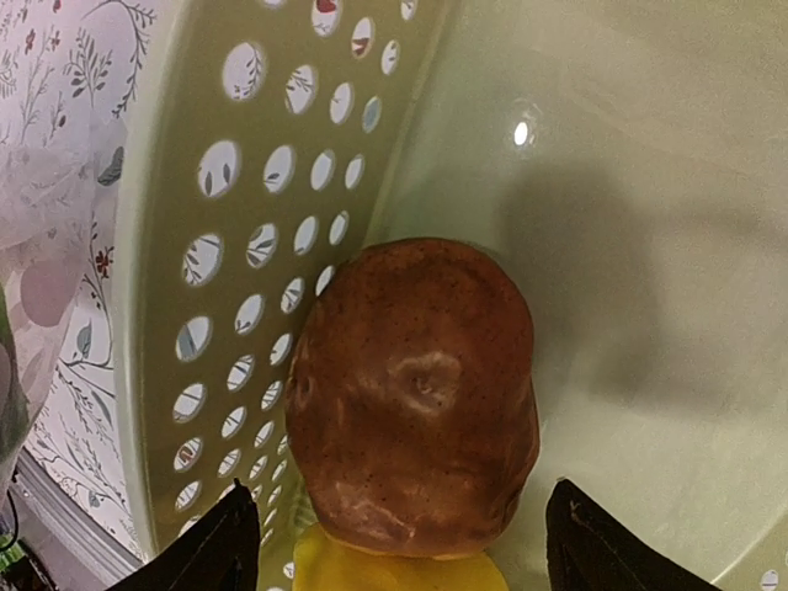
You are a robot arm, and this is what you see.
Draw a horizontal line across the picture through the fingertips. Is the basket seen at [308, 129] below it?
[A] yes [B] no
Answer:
[B] no
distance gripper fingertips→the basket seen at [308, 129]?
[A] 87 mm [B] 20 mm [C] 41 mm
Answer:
[A] 87 mm
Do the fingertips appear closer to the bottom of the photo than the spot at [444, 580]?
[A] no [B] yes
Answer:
[A] no
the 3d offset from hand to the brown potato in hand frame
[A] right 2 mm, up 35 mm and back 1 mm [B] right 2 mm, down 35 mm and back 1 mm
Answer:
[A] right 2 mm, up 35 mm and back 1 mm
